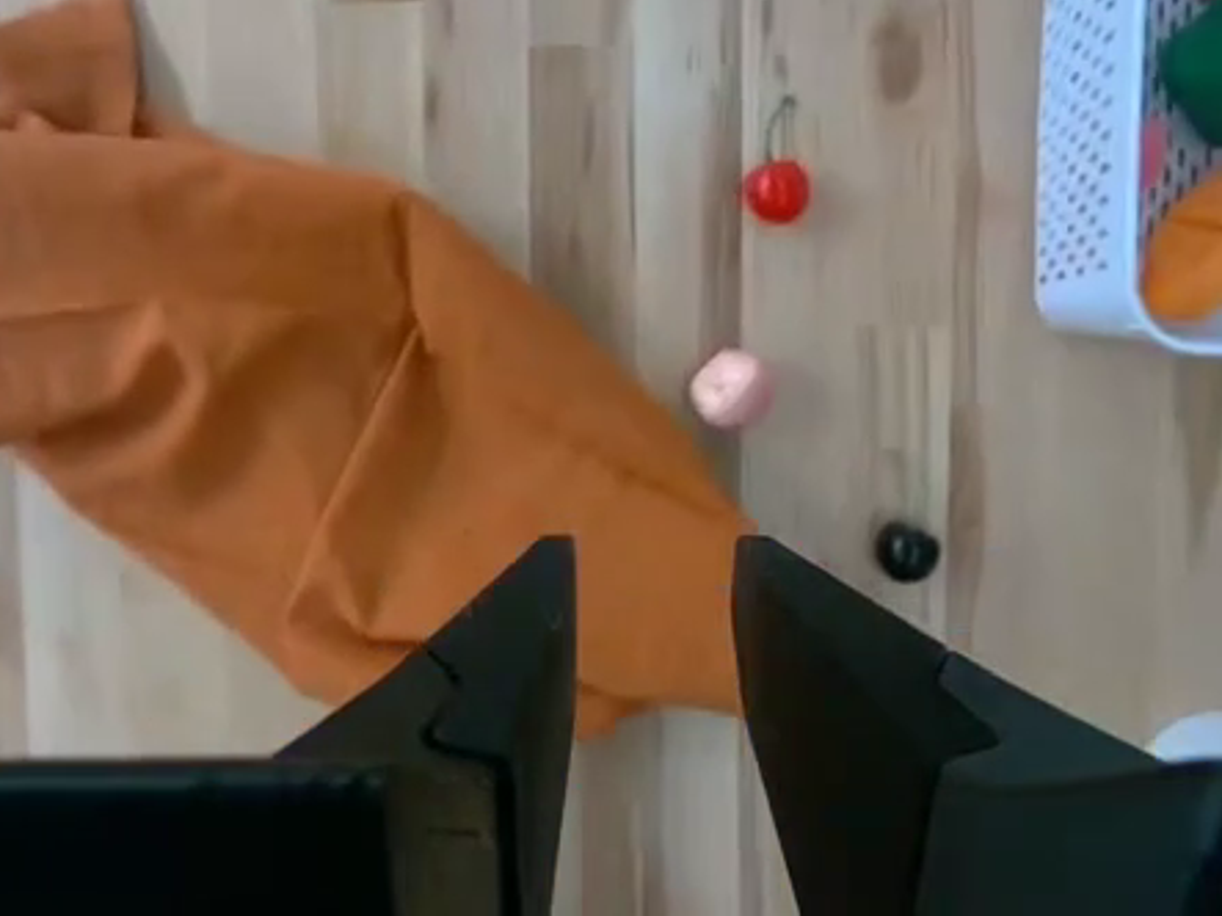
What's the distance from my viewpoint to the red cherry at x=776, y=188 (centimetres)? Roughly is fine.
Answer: Measured from the camera, the red cherry at x=776, y=188 is 35cm away.
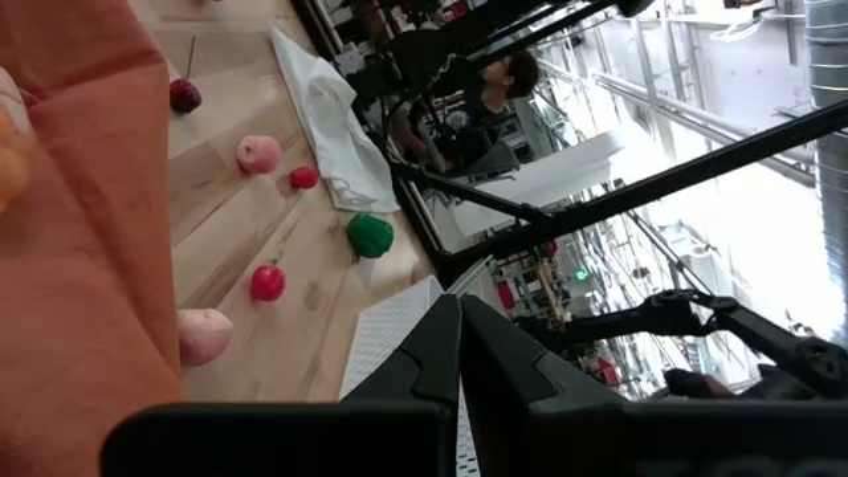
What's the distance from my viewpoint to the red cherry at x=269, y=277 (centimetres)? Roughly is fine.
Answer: Measured from the camera, the red cherry at x=269, y=277 is 30cm away.
